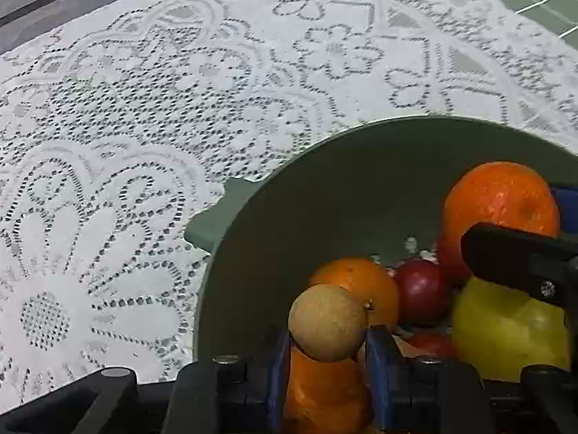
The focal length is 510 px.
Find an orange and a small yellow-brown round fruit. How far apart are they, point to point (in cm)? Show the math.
Orange: at (366, 280), depth ~ 22.0 cm
Small yellow-brown round fruit: at (325, 317), depth ~ 14.9 cm
Difference in the image plane ~ 1.7 cm
Depth difference = 22.0 - 14.9 = 7.1 cm
Total distance = sqrt(difference in the image plane**2 + depth difference**2) = sqrt(1.7**2 + 7.1**2) = 7.3 cm
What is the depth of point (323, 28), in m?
0.390
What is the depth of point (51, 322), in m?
0.240
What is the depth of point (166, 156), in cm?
30.7
